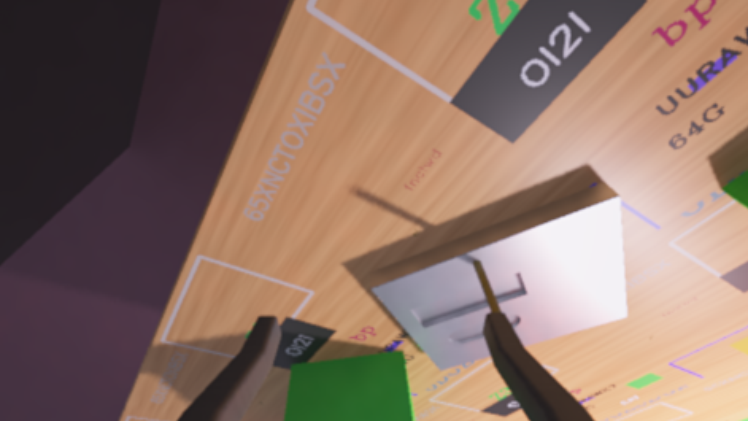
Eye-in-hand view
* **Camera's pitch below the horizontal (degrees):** 51
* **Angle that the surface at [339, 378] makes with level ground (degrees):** 90
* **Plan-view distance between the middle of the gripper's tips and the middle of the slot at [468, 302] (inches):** 5.0
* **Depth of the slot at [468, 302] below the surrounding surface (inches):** 0.2
